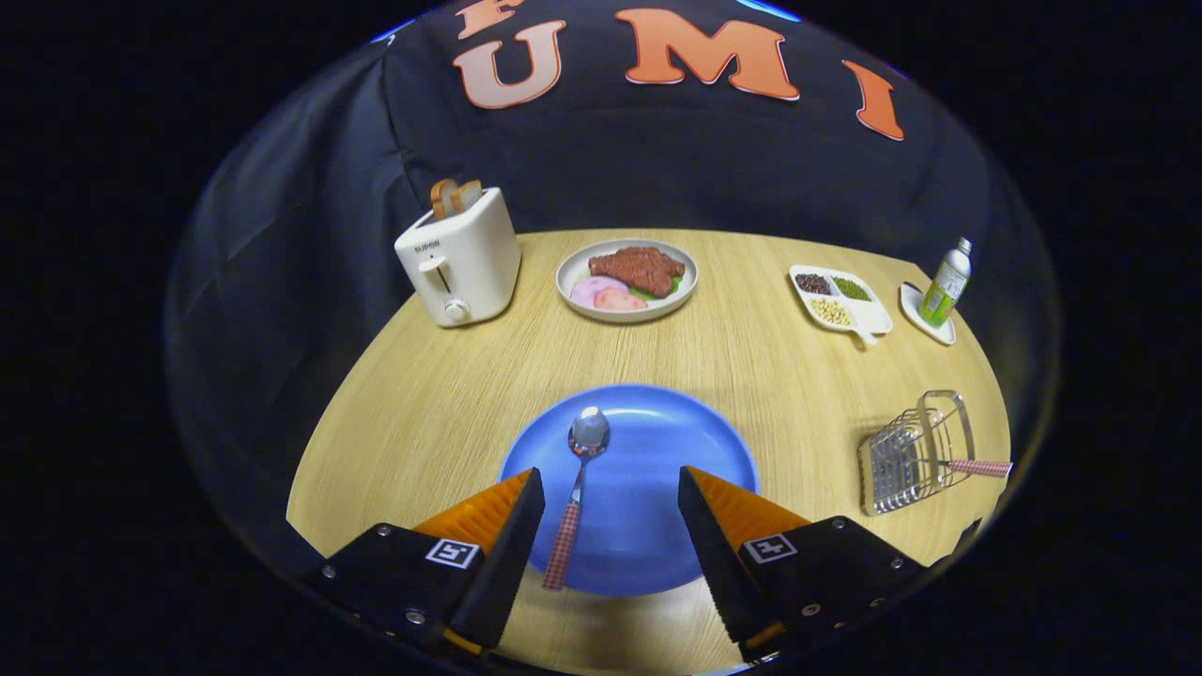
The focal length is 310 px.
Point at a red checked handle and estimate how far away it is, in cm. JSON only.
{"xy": [565, 538], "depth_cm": 17.6}
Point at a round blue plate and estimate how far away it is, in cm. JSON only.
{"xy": [632, 555], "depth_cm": 18.8}
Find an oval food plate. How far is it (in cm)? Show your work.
Location: (574, 273)
Edges: (556, 280), (696, 280)
Size in pixels = 696 - 556 = 140 px
Physical size ≈ 20.5 cm
Distance from the camera = focal length * physical size / size in pixels = 310 * 20.5 / 140 = 45.4 cm
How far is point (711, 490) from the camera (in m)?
0.115
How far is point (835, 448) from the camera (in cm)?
22.4
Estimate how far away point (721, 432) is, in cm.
24.1
